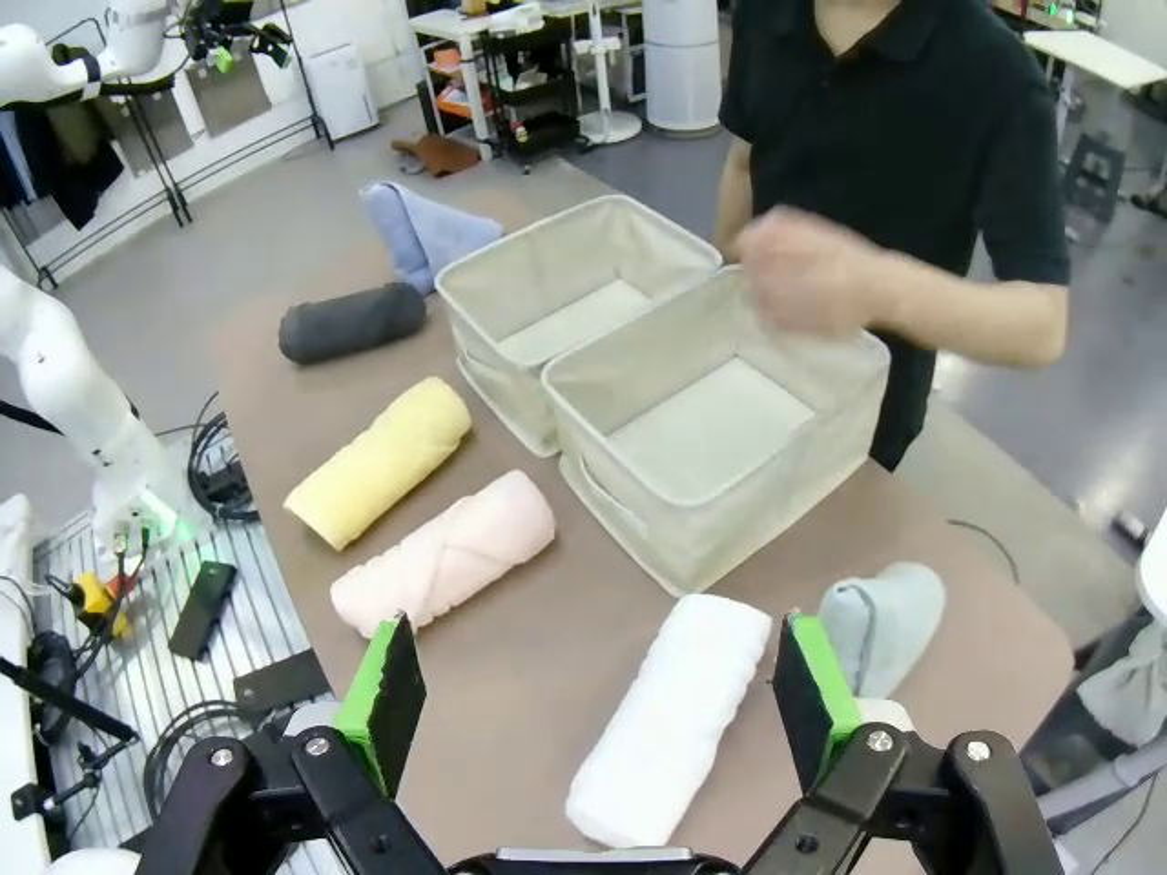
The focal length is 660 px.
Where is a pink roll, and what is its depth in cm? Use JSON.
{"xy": [496, 529], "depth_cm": 60.2}
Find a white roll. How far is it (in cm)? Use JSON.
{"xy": [639, 782], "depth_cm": 44.1}
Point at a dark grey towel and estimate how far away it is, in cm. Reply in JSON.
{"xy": [361, 319], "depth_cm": 85.2}
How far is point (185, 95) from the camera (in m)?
3.064
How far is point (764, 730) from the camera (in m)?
0.518
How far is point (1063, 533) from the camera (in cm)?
153.6
